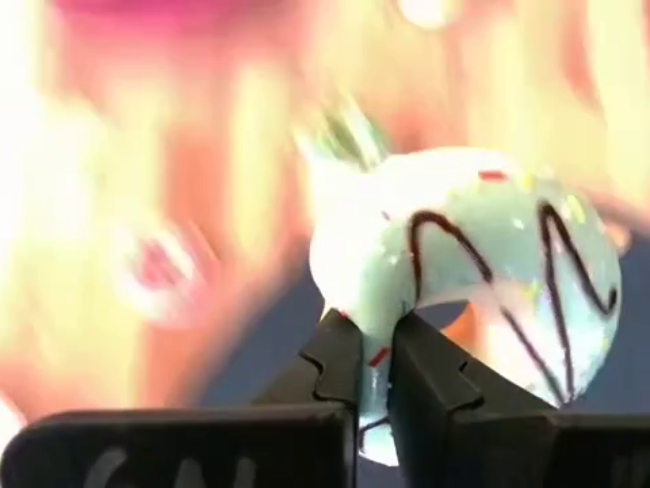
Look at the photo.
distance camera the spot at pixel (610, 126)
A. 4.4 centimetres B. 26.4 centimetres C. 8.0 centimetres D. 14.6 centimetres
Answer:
B. 26.4 centimetres
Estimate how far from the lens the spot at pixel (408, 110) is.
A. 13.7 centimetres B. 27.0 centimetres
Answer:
B. 27.0 centimetres
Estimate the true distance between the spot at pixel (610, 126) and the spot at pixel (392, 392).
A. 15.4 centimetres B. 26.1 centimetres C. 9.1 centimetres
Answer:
B. 26.1 centimetres
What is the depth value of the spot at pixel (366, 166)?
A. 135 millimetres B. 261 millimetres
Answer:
B. 261 millimetres
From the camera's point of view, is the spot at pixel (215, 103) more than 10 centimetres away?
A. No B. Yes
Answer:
B. Yes
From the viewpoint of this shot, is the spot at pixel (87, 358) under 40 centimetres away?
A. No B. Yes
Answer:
B. Yes
